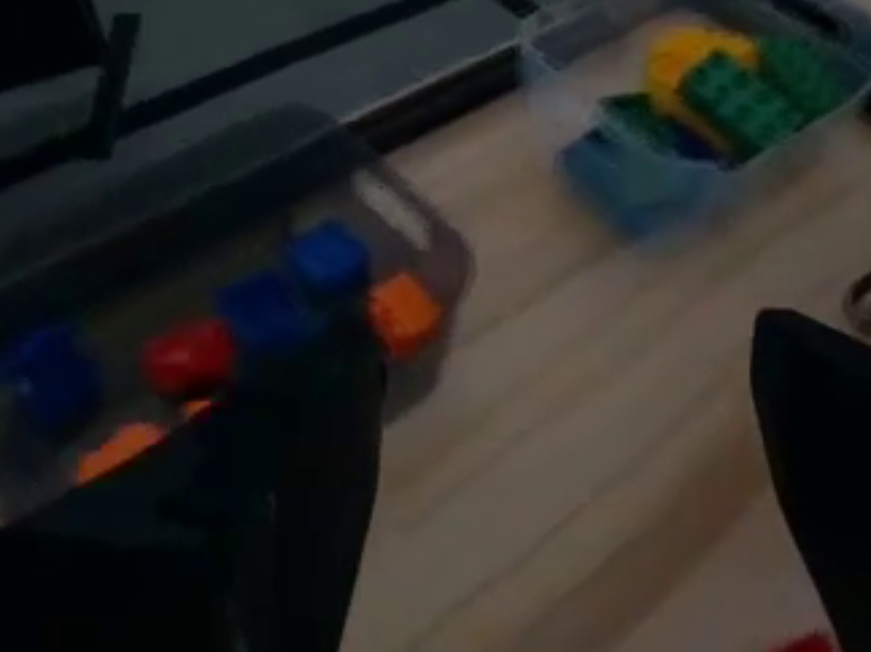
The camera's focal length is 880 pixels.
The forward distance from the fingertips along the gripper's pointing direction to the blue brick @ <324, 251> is 11.7 inches.
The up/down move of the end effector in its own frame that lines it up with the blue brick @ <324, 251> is 4.4 inches down.
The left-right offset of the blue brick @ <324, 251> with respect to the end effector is 3.7 inches to the left.
